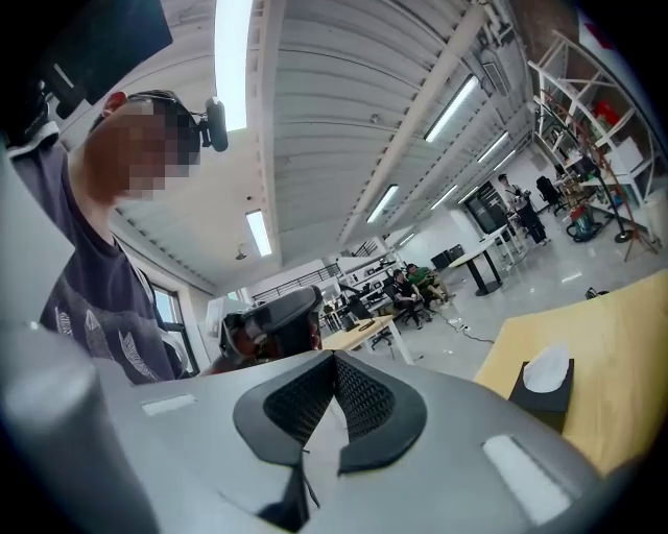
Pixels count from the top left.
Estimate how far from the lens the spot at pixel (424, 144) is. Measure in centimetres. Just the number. 230.3
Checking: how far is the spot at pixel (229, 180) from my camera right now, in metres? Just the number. 1.505
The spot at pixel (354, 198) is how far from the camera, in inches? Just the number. 123.8
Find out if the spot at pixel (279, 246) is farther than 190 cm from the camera yes
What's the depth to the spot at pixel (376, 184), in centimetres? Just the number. 274.5
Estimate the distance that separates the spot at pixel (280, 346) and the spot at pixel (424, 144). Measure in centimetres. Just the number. 376.5
